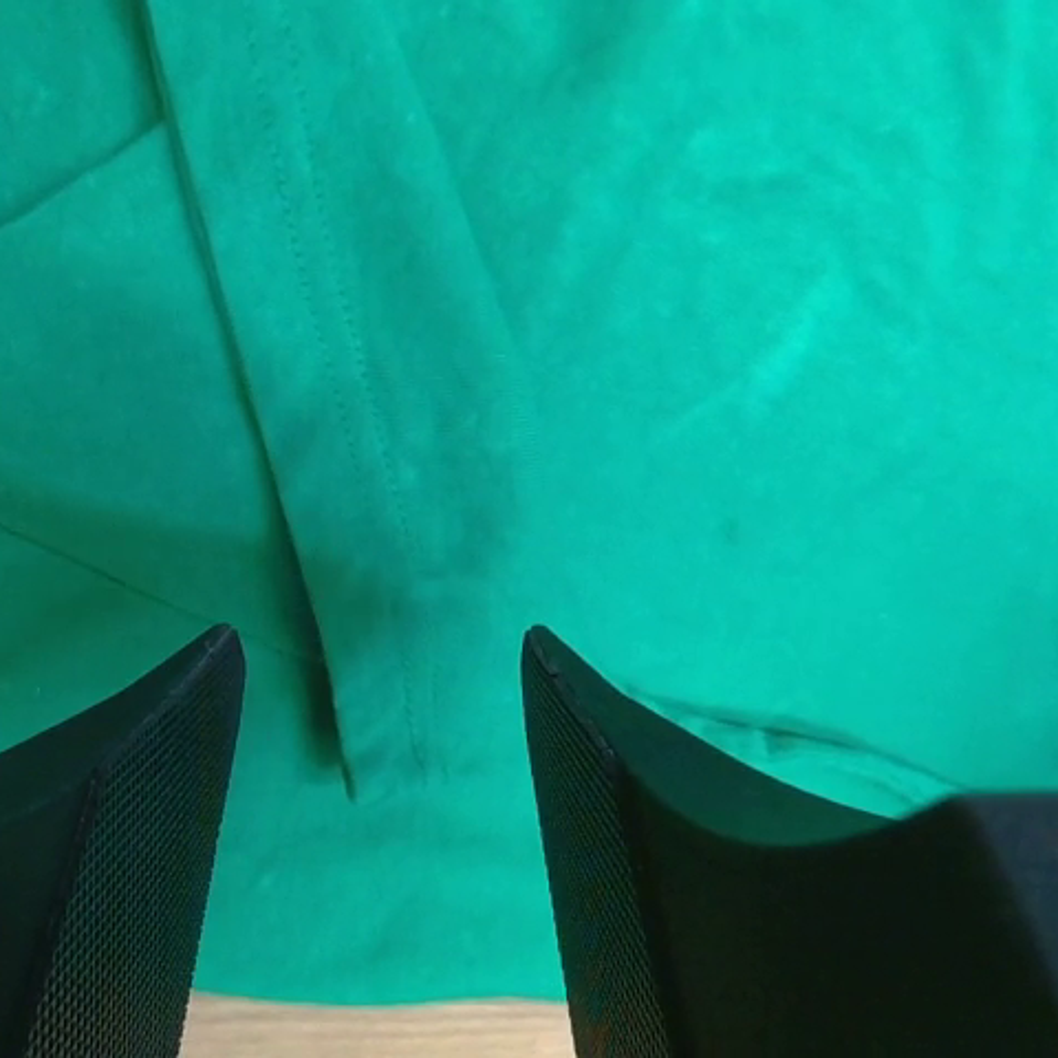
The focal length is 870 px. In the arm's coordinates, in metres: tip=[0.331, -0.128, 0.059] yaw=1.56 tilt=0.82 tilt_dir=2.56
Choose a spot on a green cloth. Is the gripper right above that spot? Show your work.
Green cloth: pixel (380, 336)
Going straight down, the gripper lands at: (317, 610)
Offset right in the picture: about 0.017 m
Offset up in the picture: about 0.052 m
Picture right, in the arm's axes = (cos(yaw), sin(yaw)) = (cos(1.56), sin(1.56)) = (0.011, 1.000)
Picture up, in the arm's axes = (-sin(yaw), cos(yaw)) = (-1.000, 0.011)
Move = offset right * picture right + offset up * picture up = 0.017 * (0.011, 1.000) + 0.052 * (-1.000, 0.011) = (-0.052, 0.018) m
Goal = tip + move = (0.331, -0.128) + (-0.052, 0.018) = (0.279, -0.110) m
Distance to move = sqrt((-0.052)^2 + 0.018^2) = 0.055 m
Lined up (within 0.02 m)? 0.055 >= 0.02, so no
